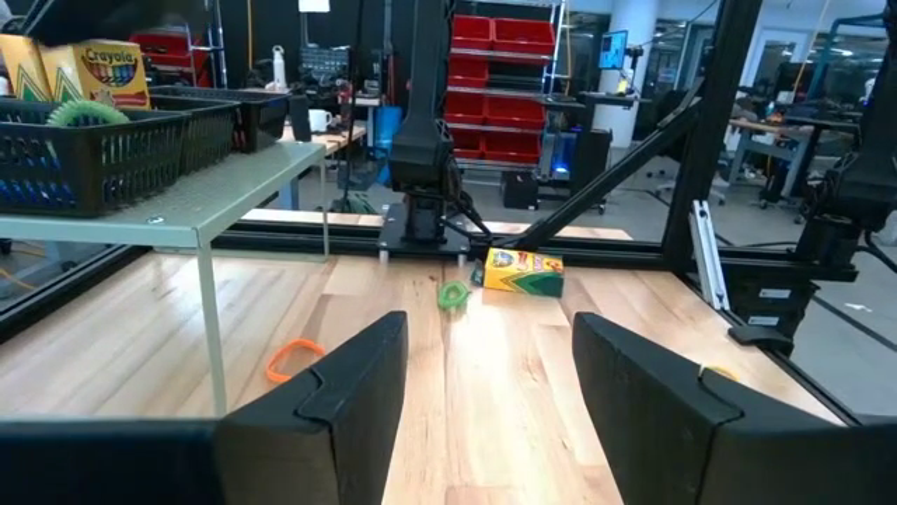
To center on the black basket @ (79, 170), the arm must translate left.
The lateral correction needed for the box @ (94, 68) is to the left.
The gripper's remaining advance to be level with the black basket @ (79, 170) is 15 centimeters.
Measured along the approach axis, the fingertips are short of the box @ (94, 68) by 29 centimeters.
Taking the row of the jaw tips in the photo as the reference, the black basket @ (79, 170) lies above it.
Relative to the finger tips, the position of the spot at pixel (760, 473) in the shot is lower.
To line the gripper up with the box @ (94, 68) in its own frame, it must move 7 centimeters up.
